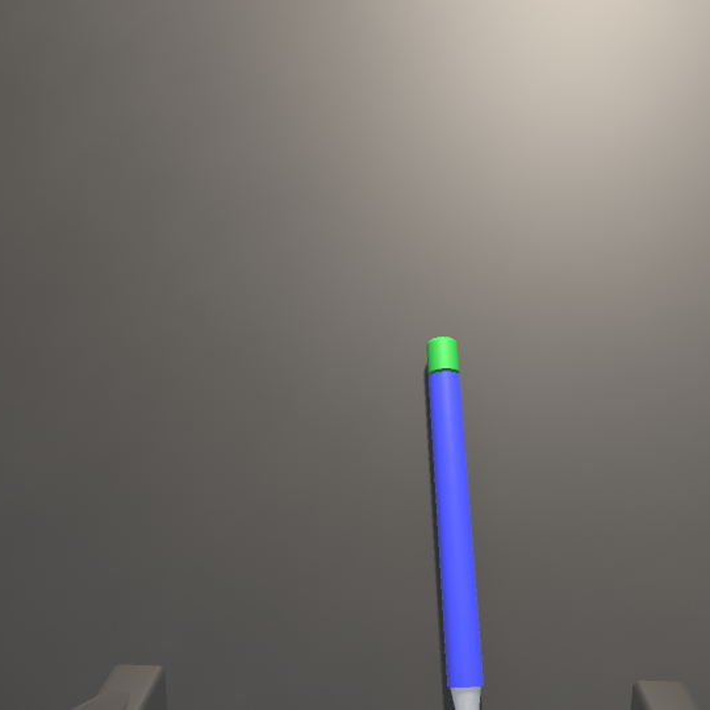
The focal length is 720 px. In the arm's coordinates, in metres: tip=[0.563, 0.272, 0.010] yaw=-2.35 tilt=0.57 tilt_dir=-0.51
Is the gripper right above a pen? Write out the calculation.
Pen: pixel (454, 526)
Where the gripper would land: (446, 678)
Gap right in the image ≈ 0.002 m
Gap up in the image ≈ 0.037 m
Image right, in the arm's axes = (cos(yaw), sin(yaw)) = (cos(-2.35), sin(-2.35)) = (-0.703, -0.711)
Image up, in the arm's axes = (-sin(yaw), cos(yaw)) = (0.711, -0.703)
Move = gap right × image right + gap up × image up = 0.002 × (-0.703, -0.711) + 0.037 × (0.711, -0.703) = (0.025, -0.027) m
New position = tip + move = (0.563, 0.272) + (0.025, -0.027) = (0.588, 0.245) m
Distance to move = √(0.025² + (-0.027)²) = 0.037 m
Lined up (within 0.02 m)? 0.037 ≥ 0.02, so no
